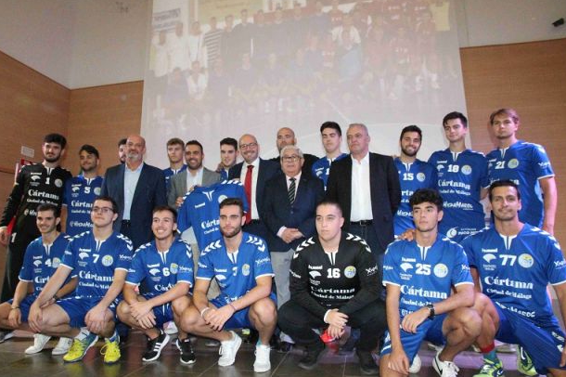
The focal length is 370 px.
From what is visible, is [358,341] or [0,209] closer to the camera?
[358,341]

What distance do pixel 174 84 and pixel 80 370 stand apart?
4.93 meters

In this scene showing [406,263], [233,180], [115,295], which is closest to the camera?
[406,263]

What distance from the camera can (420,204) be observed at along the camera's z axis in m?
2.63

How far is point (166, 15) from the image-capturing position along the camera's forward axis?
6.72 m

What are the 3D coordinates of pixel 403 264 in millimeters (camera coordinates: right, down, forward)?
(863, 543, 2679)

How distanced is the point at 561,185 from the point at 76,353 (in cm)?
669

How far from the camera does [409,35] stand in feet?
18.8

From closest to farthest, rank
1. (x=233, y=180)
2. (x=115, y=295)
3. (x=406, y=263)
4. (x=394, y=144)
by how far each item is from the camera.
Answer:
1. (x=406, y=263)
2. (x=115, y=295)
3. (x=233, y=180)
4. (x=394, y=144)

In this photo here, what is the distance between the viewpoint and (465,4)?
617 centimetres

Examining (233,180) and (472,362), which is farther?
(233,180)

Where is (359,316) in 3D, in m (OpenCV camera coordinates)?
(0.57, 0.95, 2.77)

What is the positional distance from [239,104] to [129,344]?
402 cm

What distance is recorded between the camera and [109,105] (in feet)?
24.7

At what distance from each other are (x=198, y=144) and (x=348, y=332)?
107 inches

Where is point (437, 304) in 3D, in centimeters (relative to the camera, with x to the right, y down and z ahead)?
(103, 77, 248)

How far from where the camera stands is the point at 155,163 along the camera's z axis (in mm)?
6432

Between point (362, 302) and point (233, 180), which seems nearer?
point (362, 302)

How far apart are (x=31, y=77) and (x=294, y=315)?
6943 millimetres

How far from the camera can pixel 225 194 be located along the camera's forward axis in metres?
3.79

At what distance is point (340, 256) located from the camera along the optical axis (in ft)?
9.35

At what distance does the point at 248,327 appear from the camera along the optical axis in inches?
125

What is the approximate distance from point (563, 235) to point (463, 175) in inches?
130
